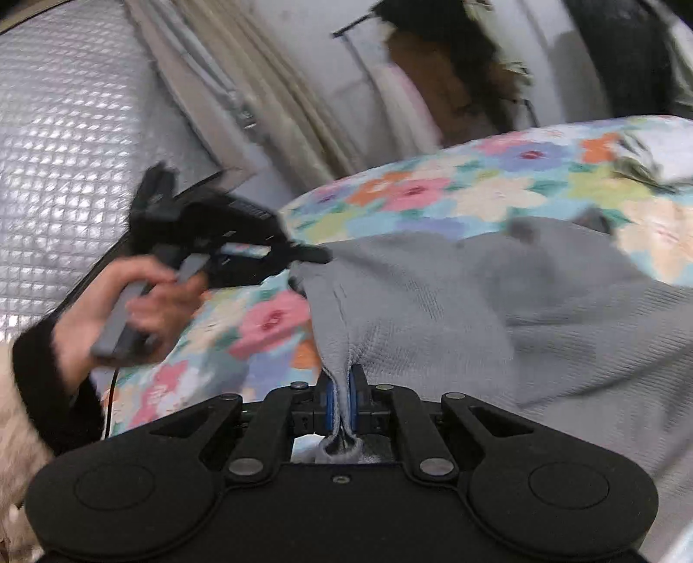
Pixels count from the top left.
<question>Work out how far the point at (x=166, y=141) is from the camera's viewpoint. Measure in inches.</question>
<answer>Roughly 44.2 inches from the viewpoint.</answer>
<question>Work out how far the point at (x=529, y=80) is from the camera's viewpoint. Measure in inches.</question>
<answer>Roughly 28.7 inches from the viewpoint.</answer>
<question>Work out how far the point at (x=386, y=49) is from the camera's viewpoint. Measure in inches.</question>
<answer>Roughly 33.9 inches from the viewpoint.</answer>
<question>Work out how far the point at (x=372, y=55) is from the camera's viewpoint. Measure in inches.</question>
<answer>Roughly 37.4 inches from the viewpoint.</answer>
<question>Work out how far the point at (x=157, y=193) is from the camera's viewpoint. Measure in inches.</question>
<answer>Roughly 9.6 inches from the viewpoint.</answer>
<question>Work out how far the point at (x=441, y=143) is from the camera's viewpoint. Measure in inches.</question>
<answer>Roughly 39.8 inches from the viewpoint.</answer>
